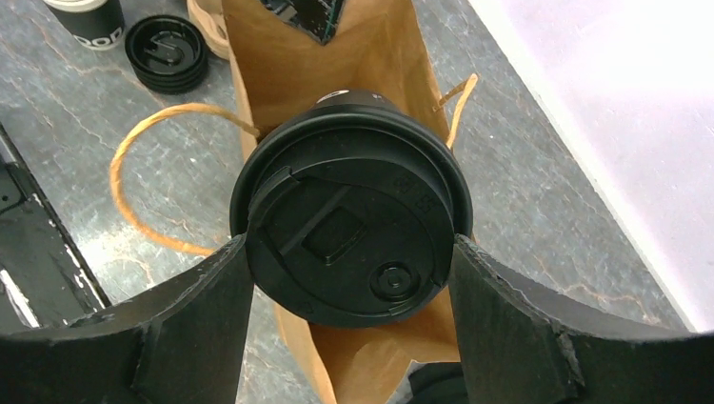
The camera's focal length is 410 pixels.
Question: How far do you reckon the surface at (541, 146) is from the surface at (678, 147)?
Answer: Approximately 7.3 inches.

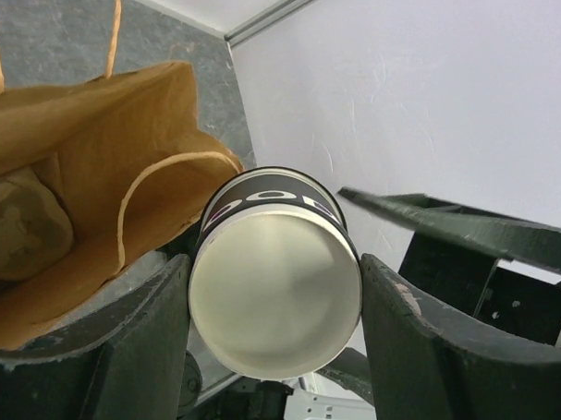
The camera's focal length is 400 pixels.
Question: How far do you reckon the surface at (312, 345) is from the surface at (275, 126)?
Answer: Approximately 33.4 inches.

